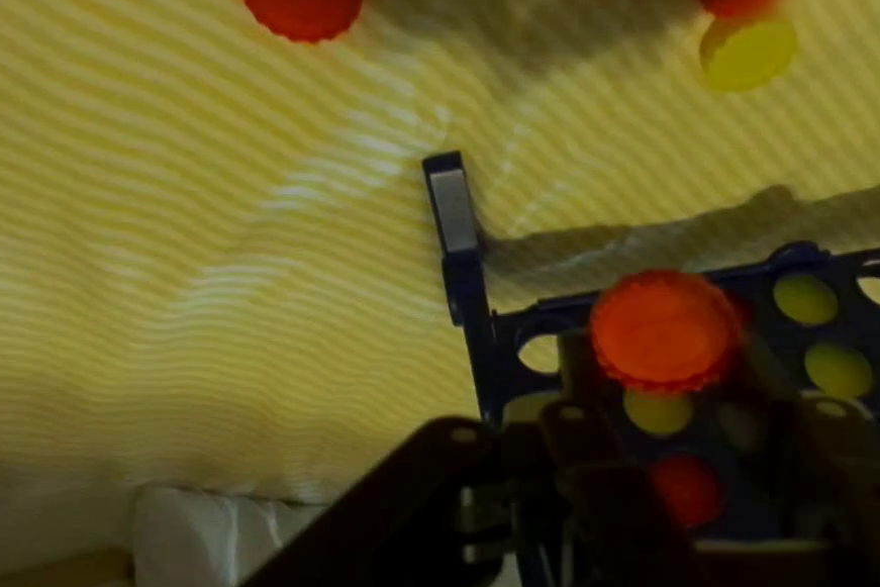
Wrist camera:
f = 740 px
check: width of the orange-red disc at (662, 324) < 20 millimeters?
no
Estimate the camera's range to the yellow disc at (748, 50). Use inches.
about 9.8 inches
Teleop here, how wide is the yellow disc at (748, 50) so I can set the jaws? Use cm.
about 3.3 centimeters
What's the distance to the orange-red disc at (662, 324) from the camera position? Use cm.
about 15.6 centimeters
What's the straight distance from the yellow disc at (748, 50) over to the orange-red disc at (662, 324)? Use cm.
about 13.6 centimeters
